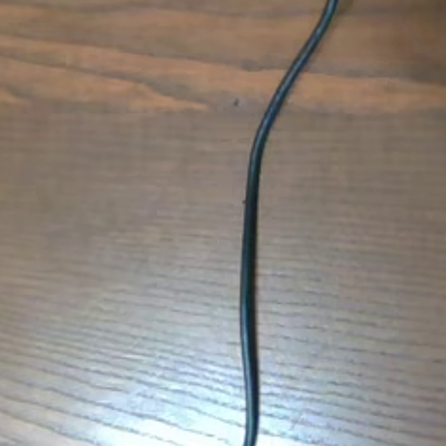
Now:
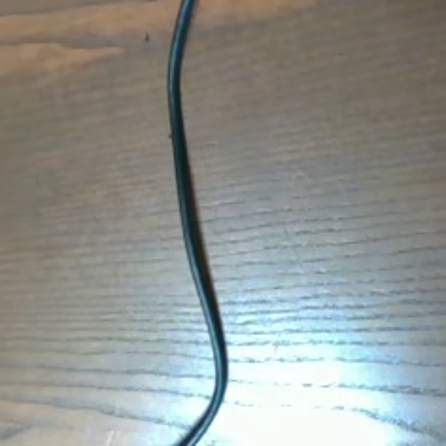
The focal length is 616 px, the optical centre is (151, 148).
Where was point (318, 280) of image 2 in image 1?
[349, 369]
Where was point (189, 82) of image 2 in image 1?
[268, 153]
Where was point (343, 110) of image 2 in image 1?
[409, 215]
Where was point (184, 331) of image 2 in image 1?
[204, 388]
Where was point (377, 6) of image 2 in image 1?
out of view
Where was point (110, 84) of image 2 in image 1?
[190, 136]
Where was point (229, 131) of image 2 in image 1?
[295, 208]
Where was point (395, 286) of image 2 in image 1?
[425, 392]
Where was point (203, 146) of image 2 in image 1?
[266, 216]
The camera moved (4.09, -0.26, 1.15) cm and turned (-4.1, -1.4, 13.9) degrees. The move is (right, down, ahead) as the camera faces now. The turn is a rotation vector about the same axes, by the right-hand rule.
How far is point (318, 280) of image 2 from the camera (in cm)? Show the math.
Same point in image 1: (349, 369)
Lens distortion: small
With the camera's turn undone = (349, 369) rotated by (4.1, 1.4, -13.9) degrees = (403, 268)
Shift in x = 403 − 318 = 85 px
Pixels from centre = 403 − 151 = 252 px
Depth = (focal length × move right − pixels from centre × move ahead) ÷ shift = (616 × 4.09 − 252 × 1.15) ÷ 85 = (2519.44 − 289.8) ÷ 85 = 2229.64 ÷ 85 = 26.2 cm
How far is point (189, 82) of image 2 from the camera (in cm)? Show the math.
Same point in image 1: (268, 153)
Lens distortion: small
With the camera's turn undone = (268, 153) rotated by (4.1, 1.4, -13.9) degrees = (276, 79)
Shift in x = 276 − 189 = 87 px
Pixels from centre = 276 − 151 = 125 px
Depth = (focal length × move right − pixels from centre × move ahead) ÷ shift = (616 × 4.09 − 125 × 1.15) ÷ 87 = (2519.44 − 143.75) ÷ 87 = 2375.69 ÷ 87 = 27.3 cm
